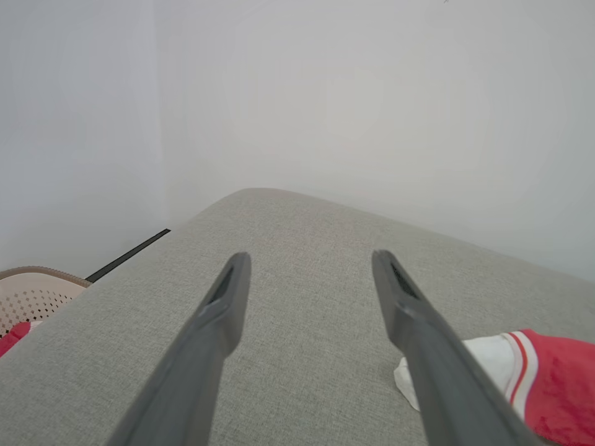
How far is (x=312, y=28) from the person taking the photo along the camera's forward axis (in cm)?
50.1

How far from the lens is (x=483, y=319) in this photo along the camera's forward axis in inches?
11.31

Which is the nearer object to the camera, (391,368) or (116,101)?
(391,368)

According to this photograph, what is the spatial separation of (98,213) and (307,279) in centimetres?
55.6

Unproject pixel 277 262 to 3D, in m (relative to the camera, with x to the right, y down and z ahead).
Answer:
(-0.023, 0.044, 0.344)

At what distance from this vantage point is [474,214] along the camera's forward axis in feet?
1.949

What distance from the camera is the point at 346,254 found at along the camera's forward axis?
0.361m

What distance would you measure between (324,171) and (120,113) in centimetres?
42.5

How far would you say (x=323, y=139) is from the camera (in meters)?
0.597

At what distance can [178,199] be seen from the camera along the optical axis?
0.784 m

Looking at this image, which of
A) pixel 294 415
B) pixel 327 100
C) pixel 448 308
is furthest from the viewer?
pixel 327 100

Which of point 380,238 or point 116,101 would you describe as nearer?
point 380,238

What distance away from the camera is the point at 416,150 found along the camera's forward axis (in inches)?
22.15

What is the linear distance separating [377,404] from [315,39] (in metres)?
0.535

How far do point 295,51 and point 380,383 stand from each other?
0.524 m

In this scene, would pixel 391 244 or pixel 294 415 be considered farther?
pixel 391 244

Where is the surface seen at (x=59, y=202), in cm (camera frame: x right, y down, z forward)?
(-44.7, -3.9, 57.7)

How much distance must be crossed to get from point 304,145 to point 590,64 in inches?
19.74

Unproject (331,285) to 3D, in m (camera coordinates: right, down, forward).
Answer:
(0.036, 0.065, 0.317)

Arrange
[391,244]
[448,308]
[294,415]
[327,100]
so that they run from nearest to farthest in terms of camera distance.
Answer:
[294,415], [448,308], [391,244], [327,100]

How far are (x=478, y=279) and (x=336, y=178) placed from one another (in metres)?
0.357

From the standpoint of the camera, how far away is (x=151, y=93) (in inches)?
25.35

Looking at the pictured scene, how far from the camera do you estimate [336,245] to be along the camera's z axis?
37.3cm
